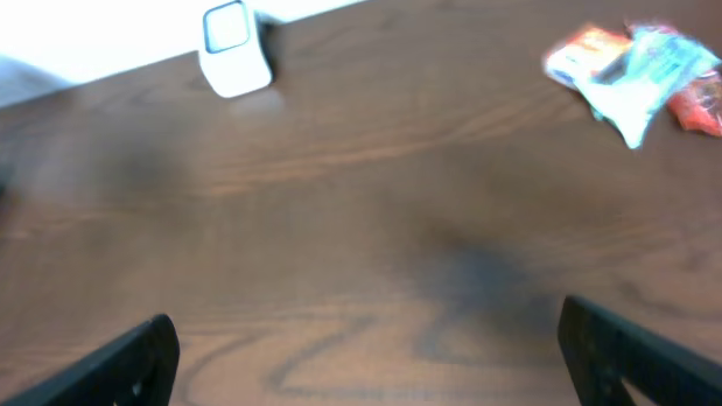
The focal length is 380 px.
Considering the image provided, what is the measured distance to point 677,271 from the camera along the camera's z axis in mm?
312

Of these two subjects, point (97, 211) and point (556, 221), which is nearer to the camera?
point (556, 221)

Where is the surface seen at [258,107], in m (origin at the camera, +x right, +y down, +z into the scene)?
(-0.150, -0.139, 0.551)

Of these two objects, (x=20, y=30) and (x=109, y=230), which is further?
(x=20, y=30)

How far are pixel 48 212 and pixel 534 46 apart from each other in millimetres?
716

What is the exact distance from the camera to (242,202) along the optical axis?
1.517 feet

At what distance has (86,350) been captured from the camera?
405 mm

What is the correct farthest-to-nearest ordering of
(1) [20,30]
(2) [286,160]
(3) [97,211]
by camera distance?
(1) [20,30]
(3) [97,211]
(2) [286,160]

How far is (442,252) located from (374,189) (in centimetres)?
10.6

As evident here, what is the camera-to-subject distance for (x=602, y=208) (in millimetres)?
354

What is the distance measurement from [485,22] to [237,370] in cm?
53.6

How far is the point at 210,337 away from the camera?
379 millimetres

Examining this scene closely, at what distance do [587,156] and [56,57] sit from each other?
881mm

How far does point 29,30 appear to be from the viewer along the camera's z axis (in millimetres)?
644

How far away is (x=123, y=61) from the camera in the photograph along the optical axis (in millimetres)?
702

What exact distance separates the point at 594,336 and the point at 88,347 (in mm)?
495

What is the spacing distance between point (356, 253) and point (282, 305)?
90 mm

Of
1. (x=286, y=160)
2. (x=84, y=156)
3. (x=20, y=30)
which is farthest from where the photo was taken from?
(x=20, y=30)

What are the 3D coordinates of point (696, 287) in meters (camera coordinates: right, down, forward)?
(0.267, 0.067, 0.302)

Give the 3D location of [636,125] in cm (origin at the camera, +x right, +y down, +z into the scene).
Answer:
(27.9, -7.9, 38.3)

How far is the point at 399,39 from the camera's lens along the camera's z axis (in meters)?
0.56

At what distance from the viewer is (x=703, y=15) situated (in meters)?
0.45

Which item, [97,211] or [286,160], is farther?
[97,211]
